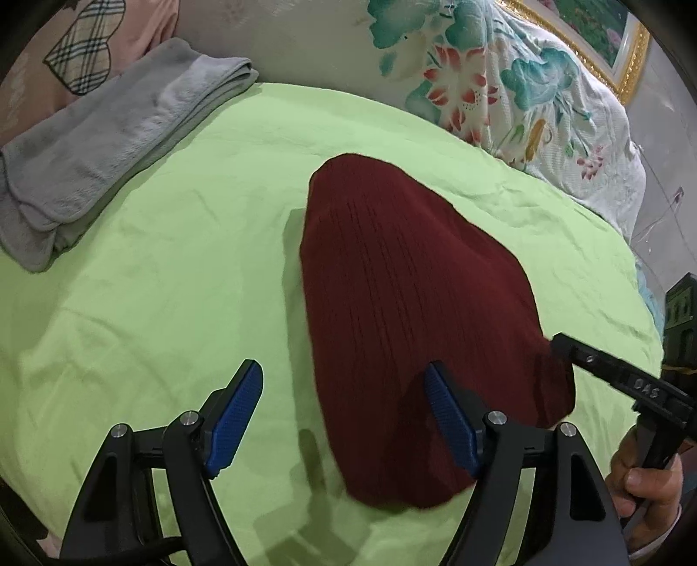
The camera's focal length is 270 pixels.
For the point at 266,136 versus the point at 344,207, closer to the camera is the point at 344,207.
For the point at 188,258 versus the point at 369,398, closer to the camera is the point at 369,398.
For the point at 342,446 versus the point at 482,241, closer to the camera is the point at 342,446.
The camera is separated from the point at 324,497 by 12.9 cm.
